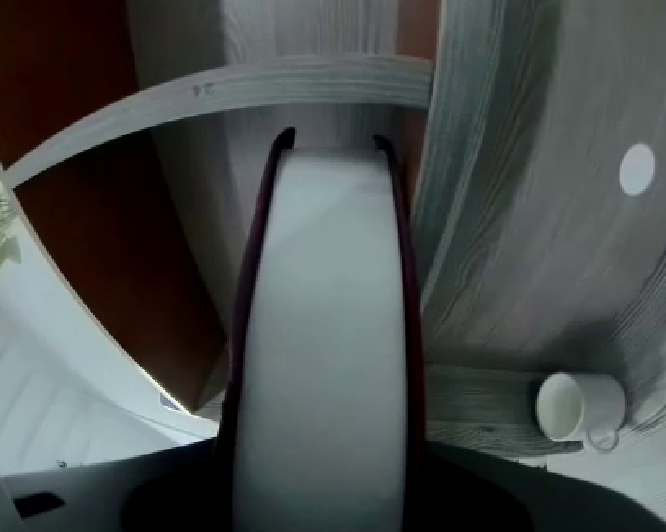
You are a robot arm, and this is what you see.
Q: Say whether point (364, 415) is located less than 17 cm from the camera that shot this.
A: yes
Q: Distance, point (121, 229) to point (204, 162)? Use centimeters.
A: 9 cm
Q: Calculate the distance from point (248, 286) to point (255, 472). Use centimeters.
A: 6 cm
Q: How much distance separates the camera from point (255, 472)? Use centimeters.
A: 6 cm
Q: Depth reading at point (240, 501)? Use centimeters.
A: 5 cm
